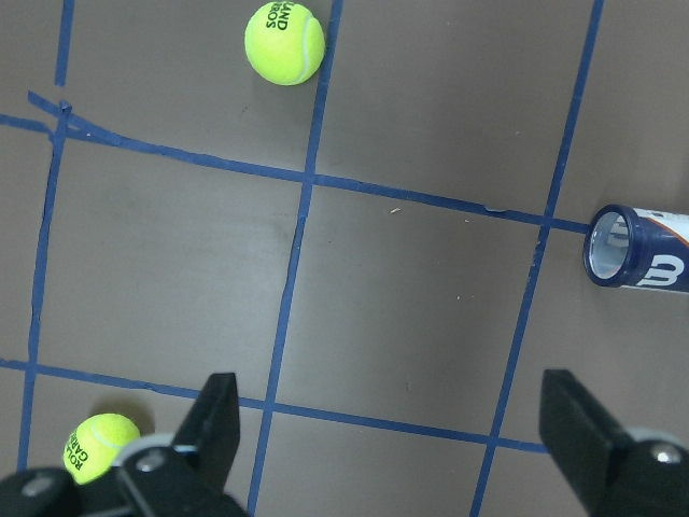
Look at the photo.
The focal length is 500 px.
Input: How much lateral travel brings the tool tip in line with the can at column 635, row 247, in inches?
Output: right by 9 inches
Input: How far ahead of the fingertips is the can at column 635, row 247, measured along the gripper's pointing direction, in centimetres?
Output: about 28 centimetres
